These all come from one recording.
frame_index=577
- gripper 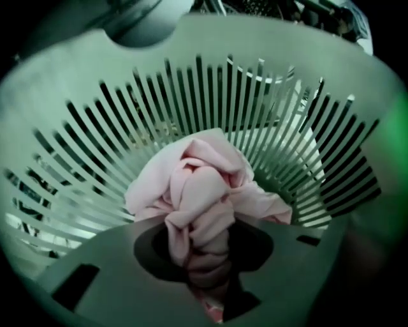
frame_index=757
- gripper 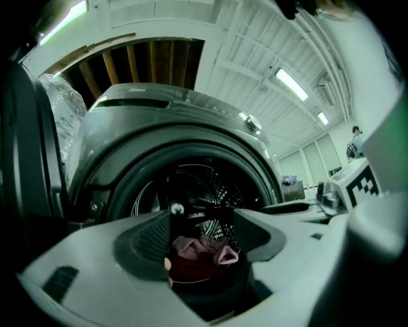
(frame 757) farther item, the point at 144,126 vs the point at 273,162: the point at 273,162
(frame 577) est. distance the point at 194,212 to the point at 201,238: 25 millimeters
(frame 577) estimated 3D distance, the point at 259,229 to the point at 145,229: 86 millimeters
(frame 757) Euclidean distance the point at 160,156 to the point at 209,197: 546 millimeters
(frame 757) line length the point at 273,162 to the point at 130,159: 379 millimeters
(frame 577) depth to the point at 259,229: 57 millimeters
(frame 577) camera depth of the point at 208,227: 73 millimeters
